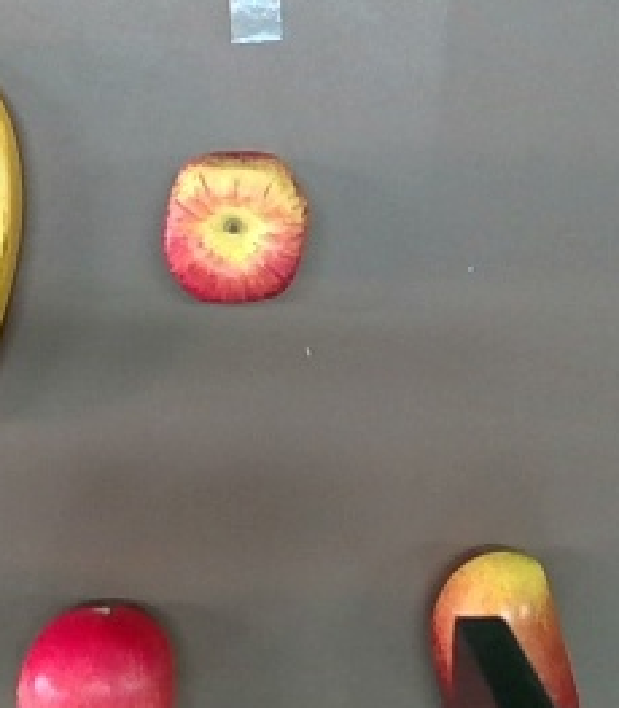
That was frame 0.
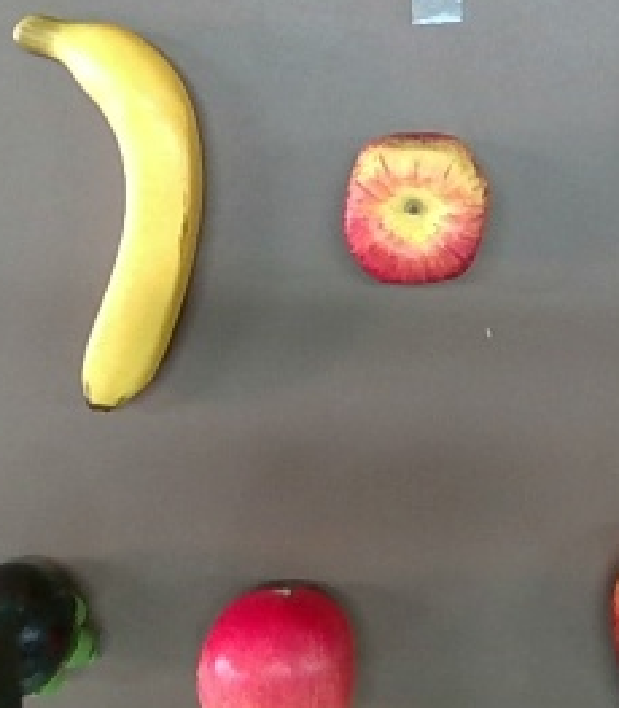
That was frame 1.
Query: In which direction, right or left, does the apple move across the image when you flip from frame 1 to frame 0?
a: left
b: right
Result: a
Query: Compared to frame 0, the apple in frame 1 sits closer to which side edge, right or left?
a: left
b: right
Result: b
